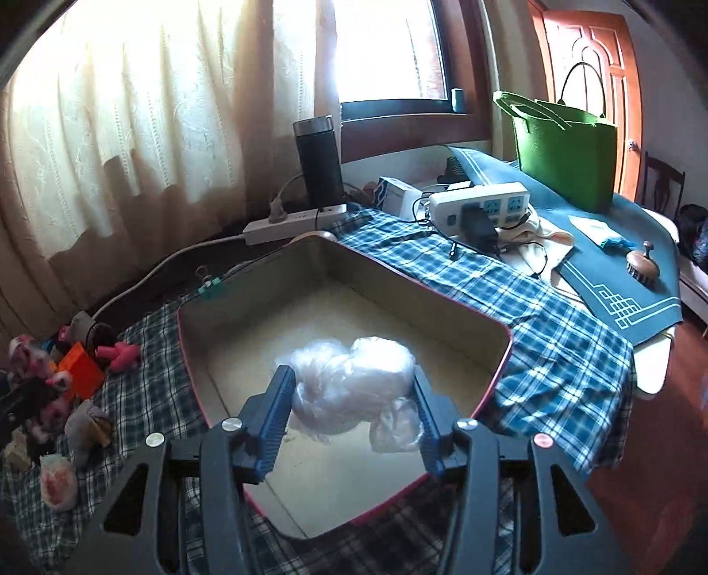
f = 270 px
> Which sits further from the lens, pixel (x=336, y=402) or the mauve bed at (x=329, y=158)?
not found
> Give a pixel on the plaid cloth, and its distance along the optical axis in mm.
(x=553, y=354), 186 mm
> Find the dark tumbler. Give the pixel, then the depth in mm.
(x=319, y=164), 423 mm
> Give the pixel coordinates of a power strip.
(x=472, y=196)
> Looking at this photo, what's the depth of pixel (x=332, y=304), in mm? A rough figure will do. Leave out the unit.
290
> Please tell me the depth of pixel (x=553, y=389) as seen from the camera. In mm, please. A rough figure will do. Leave out the unit.
162
